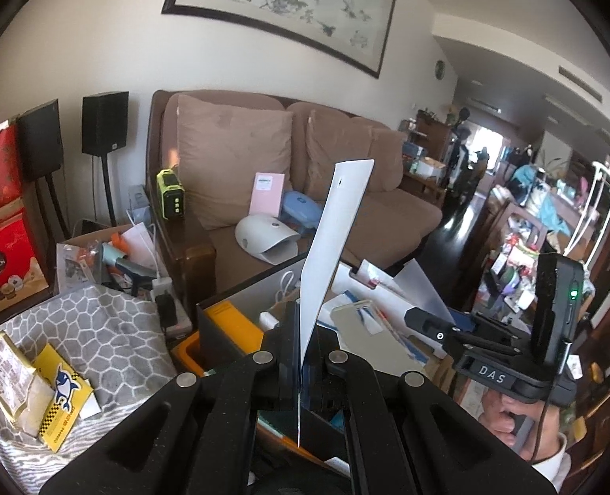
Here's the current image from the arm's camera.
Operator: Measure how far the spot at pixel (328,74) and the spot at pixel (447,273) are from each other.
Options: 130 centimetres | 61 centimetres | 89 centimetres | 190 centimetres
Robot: 190 centimetres
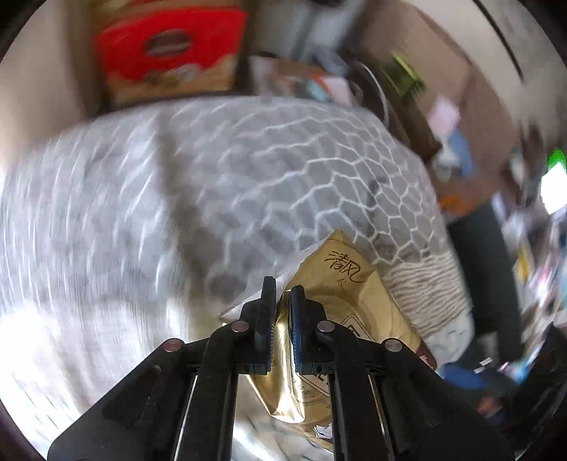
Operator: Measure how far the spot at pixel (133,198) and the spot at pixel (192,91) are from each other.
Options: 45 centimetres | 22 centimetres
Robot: 45 centimetres
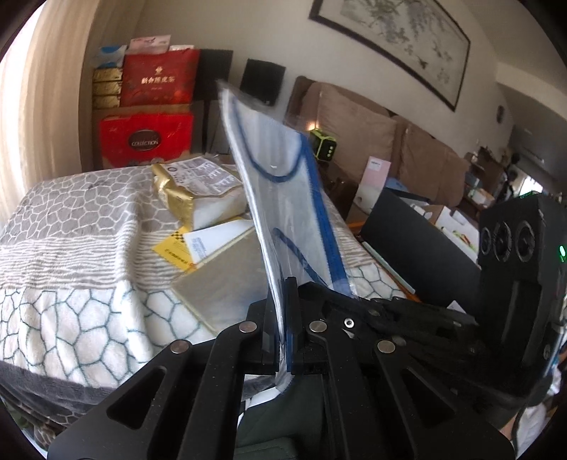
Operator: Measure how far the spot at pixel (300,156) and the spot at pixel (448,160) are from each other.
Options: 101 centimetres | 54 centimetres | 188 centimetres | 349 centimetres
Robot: 188 centimetres
